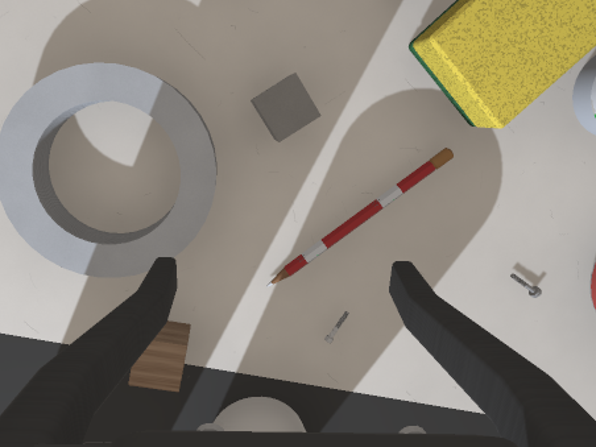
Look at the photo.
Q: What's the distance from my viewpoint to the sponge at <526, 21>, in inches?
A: 9.9 in
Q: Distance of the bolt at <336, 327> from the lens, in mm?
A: 307 mm
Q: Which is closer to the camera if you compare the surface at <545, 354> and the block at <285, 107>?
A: the block at <285, 107>
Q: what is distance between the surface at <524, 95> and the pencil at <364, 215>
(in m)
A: 0.105 m
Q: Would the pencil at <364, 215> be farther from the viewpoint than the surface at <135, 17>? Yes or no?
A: yes
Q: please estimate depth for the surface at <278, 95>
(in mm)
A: 247 mm
